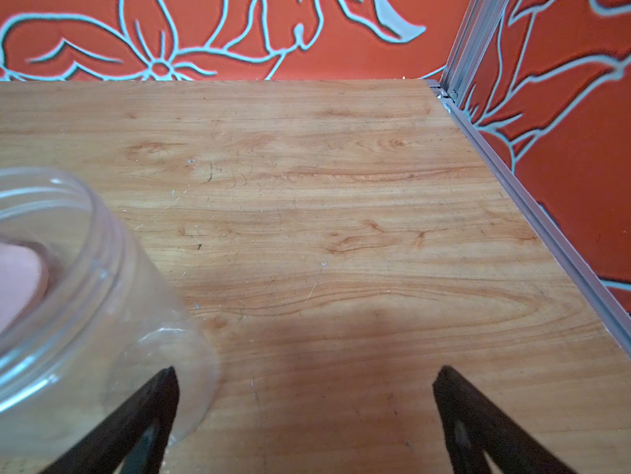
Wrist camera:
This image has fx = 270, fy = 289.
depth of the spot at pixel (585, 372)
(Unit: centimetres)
17.0 cm.
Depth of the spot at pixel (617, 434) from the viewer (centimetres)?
15.2 cm.
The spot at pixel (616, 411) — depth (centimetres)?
15.9 cm.
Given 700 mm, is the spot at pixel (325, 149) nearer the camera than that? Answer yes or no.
Yes.
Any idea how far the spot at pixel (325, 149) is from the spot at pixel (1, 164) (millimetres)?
327 mm.
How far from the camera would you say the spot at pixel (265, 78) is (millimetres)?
421 mm.
